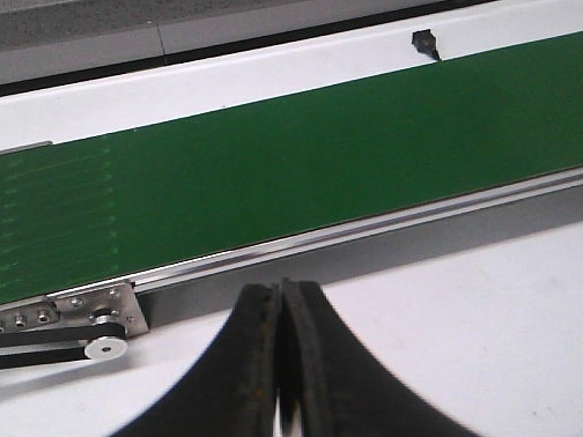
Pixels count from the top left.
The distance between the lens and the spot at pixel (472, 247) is 18.2 in.
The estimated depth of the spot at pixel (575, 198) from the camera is 19.2 in.
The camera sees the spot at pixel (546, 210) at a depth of 19.0 in.
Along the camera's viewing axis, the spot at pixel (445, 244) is 18.3 in out.
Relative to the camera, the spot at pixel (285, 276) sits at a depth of 18.0 in.
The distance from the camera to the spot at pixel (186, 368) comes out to 16.2 in.
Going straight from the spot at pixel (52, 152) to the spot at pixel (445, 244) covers 12.9 in.
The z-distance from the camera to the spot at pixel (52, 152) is 17.9 in.
